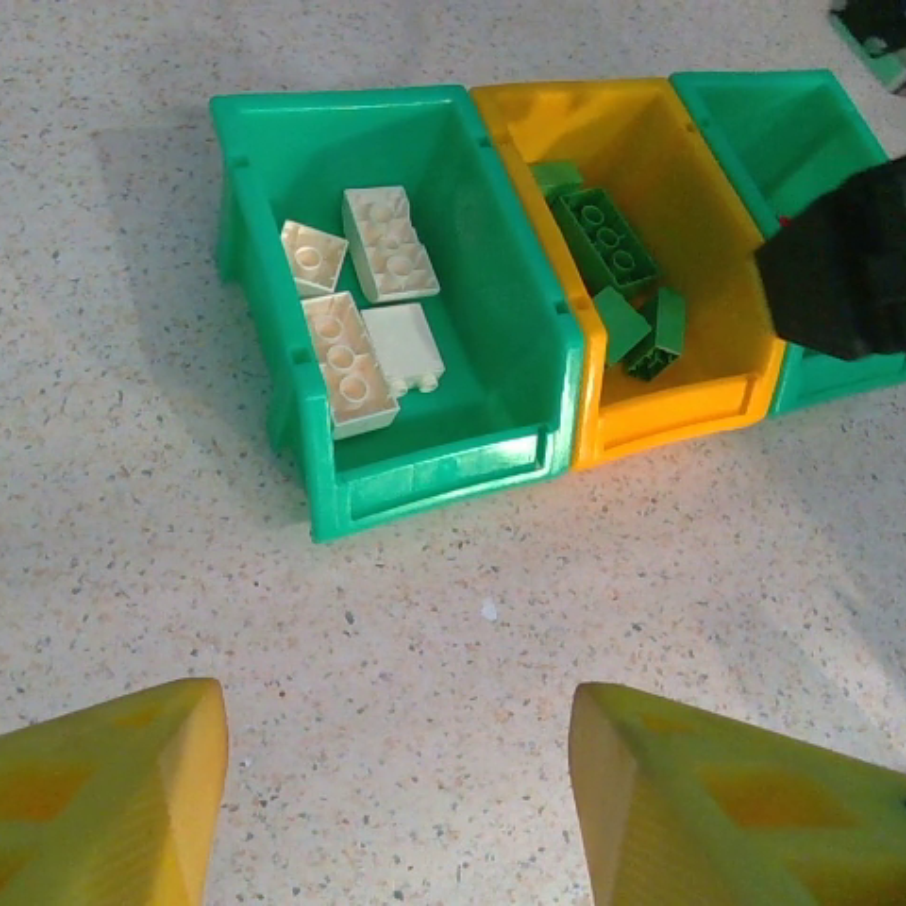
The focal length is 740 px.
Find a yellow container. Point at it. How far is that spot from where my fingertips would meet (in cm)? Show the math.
Where the fingertips would meet: at (396, 721), depth ≈ 9.3 cm
Yellow container: at (633, 140), depth ≈ 39.2 cm
Forward = object depth − fingertip depth = 39.2 − 9.3 = 29.9 cm
Right of the fingertips ≈ 13.1 cm
Down from the fingertips ≈ -20.1 cm
Straight-line distance = √(forward² + right² + down²) = √(29.9² + 13.1² + (-20.1)²) = 38.3 cm
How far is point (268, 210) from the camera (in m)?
0.28
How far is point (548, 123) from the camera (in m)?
0.37
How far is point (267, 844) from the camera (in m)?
0.27
